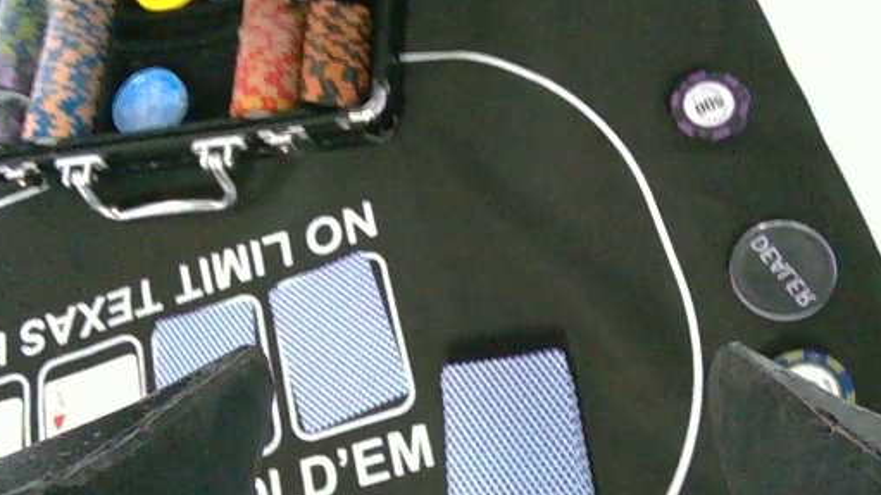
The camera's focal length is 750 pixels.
I need to center on the purple chip at (711, 97). Shift left or right?

From what I can see, right.

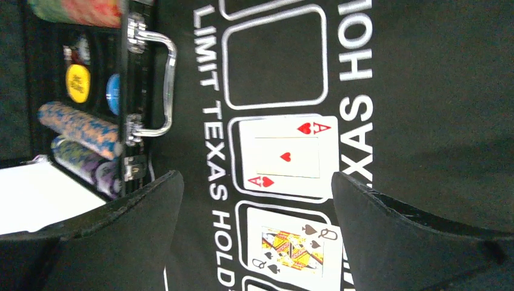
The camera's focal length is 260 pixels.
I need to center on the yellow button at (77, 74). Shift left or right?

From what I can see, left.

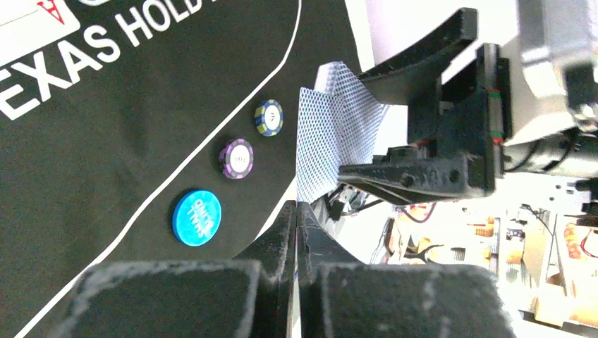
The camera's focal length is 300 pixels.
I need to center on the blue round button. Shift left or right?

From what I can see, left.

